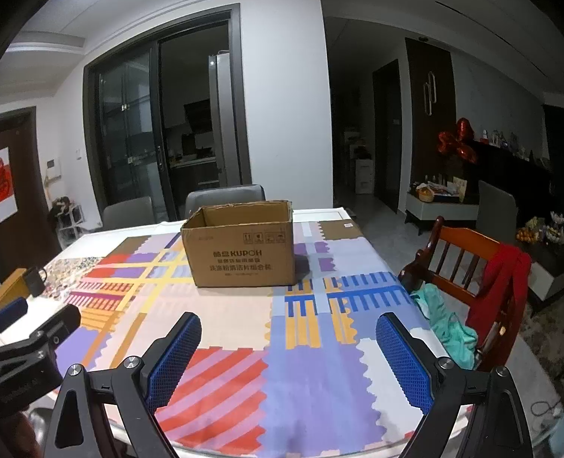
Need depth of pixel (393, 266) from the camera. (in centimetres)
173.1 centimetres
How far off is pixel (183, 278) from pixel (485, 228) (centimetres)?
161.5 centimetres
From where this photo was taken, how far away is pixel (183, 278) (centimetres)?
54.6 centimetres
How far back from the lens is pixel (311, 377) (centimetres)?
28.3 centimetres
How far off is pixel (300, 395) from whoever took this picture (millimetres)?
256 millimetres
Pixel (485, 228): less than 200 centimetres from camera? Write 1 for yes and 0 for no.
1
